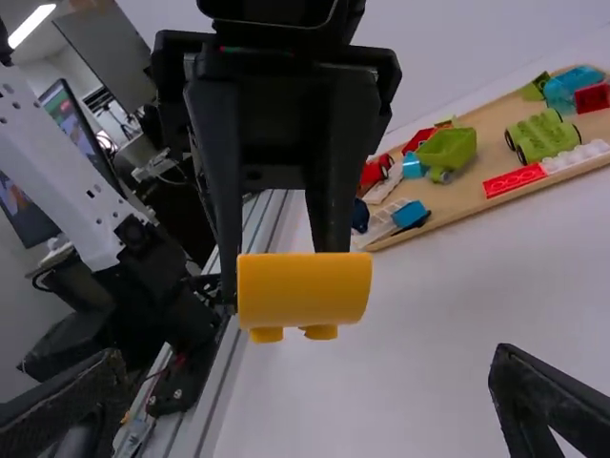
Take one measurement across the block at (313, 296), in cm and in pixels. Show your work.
Real span ≈ 3.1 cm
Edge pixels: (237, 298), (368, 296)
Span in the image = sqrt((368 - 237)^2 + (298 - 296)^2) = 131 px
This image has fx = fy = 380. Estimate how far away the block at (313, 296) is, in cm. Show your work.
Depth = focal length * real span / span in the image = 380 * 3.1 / 131 = 9.0 cm
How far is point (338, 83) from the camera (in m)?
0.143
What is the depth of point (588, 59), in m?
0.577
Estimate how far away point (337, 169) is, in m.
0.138
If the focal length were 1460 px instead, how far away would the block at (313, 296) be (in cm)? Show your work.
Depth = focal length * real span / span in the image = 1460 * 3.1 / 131 = 34.5 cm
